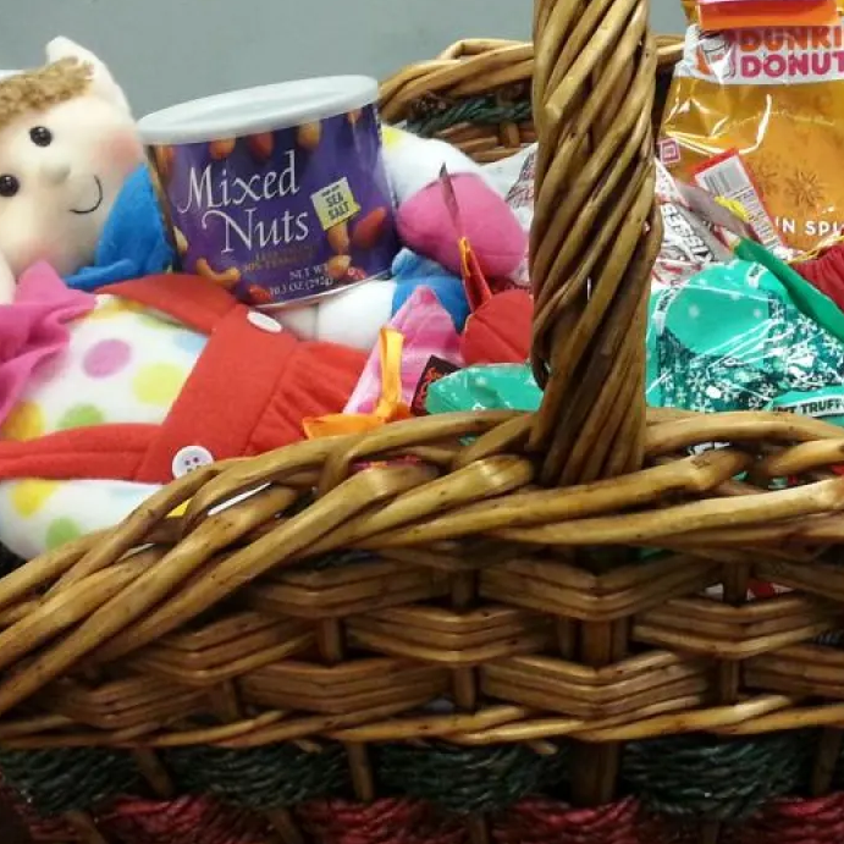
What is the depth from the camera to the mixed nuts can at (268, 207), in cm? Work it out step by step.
Edge pixels: (163, 217), (386, 169)
Actual span across the view ≈ 11.1 cm
Span in the image = √((386 − 163)² + (217 − 169)²) = 228 px
Focal length ≈ 1230 px
Depth = focal length × actual span ÷ span in the image = 1230 × 11.1 ÷ 228 = 59.9 cm
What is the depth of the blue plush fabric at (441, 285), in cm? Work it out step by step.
Edge pixels: (400, 249), (461, 330)
Actual span across the view ≈ 5.3 cm
Span in the image = √((461 − 400)² + (330 − 249)²) = 101 px
Depth = focal length × actual span ÷ span in the image = 1230 × 5.3 ÷ 101 = 64.5 cm
